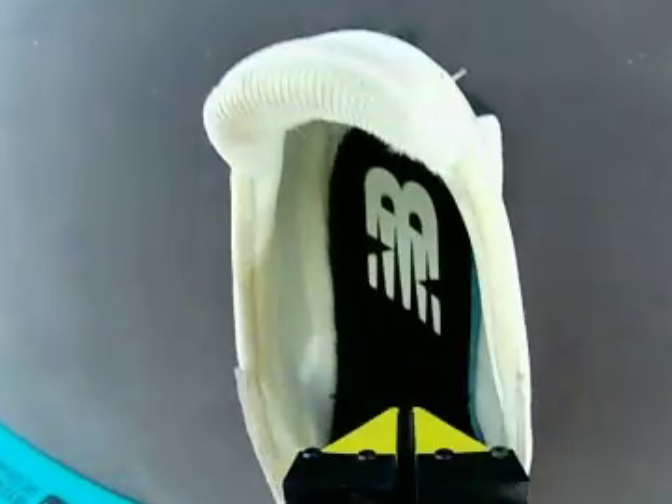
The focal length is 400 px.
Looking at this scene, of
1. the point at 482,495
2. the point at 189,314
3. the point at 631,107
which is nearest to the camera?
the point at 482,495

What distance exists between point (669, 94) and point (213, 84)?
0.233 meters

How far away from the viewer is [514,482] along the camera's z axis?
0.071m

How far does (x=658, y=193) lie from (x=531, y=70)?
8.7 cm

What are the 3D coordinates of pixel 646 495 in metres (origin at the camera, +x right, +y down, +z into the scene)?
(0.204, 0.172, 0.169)

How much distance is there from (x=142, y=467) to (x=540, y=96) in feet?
1.226

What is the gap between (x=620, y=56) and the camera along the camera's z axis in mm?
135

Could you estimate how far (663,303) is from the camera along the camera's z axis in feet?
0.490

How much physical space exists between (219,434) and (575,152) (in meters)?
0.260

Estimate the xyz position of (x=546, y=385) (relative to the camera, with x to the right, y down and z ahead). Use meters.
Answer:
(0.106, 0.070, 0.174)

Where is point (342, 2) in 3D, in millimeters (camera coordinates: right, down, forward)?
(-2, -120, 165)

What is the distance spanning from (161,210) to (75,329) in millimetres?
136

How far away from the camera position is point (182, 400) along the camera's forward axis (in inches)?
9.17

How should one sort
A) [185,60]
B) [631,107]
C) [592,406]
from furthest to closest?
[185,60] → [592,406] → [631,107]

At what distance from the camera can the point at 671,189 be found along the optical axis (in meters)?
0.139

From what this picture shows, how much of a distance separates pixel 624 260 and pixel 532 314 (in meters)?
0.054

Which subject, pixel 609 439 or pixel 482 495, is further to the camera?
pixel 609 439

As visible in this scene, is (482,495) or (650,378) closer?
(482,495)

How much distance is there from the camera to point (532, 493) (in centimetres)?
18.7

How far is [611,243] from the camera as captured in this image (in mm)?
153

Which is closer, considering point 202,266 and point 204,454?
point 202,266

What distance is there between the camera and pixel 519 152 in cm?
15.8

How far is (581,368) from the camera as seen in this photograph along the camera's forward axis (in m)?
0.167
